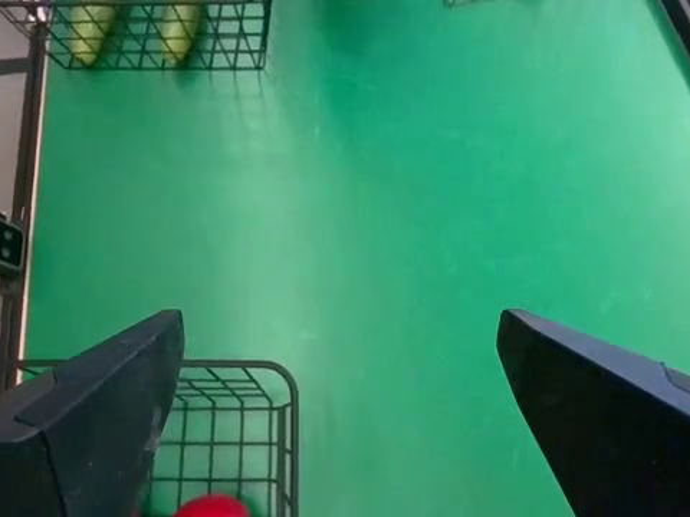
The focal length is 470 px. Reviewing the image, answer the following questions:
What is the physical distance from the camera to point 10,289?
444 mm

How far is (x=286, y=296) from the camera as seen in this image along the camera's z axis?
446 mm

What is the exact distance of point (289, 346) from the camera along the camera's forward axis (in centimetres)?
43.0

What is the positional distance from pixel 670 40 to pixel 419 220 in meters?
0.36

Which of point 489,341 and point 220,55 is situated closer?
point 489,341

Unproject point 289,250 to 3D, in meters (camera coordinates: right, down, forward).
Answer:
(-0.056, -0.008, 0.462)

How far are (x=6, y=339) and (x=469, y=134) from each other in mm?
515

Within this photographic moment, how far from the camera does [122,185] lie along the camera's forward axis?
0.49 m

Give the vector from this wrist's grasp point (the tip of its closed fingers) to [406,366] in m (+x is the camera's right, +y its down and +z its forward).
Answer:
(0.052, 0.079, 0.314)

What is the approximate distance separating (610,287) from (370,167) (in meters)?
0.26

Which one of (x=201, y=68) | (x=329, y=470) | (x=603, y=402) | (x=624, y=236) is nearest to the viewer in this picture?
(x=603, y=402)

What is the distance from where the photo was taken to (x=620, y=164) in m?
0.49

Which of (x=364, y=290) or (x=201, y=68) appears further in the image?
(x=201, y=68)

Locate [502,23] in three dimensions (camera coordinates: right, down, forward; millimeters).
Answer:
(184, -276, 559)

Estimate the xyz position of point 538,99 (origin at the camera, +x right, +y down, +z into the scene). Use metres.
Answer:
(0.209, -0.173, 0.521)

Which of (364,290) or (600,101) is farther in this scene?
(600,101)

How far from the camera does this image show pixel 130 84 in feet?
1.75

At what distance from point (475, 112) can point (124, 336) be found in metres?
0.50

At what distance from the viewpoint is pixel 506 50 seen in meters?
0.54

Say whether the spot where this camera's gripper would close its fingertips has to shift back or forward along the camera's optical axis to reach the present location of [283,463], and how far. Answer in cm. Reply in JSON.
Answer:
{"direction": "forward", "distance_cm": 28.6}

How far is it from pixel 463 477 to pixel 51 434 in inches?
15.62

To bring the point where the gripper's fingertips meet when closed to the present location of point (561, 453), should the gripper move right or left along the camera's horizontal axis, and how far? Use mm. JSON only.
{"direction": "right", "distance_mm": 38}

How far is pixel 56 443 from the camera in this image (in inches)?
2.30

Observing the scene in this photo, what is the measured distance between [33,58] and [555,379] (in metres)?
0.69

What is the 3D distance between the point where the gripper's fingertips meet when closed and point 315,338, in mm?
330

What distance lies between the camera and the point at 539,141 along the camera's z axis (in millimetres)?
503

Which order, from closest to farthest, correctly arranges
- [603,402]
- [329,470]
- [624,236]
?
[603,402], [329,470], [624,236]
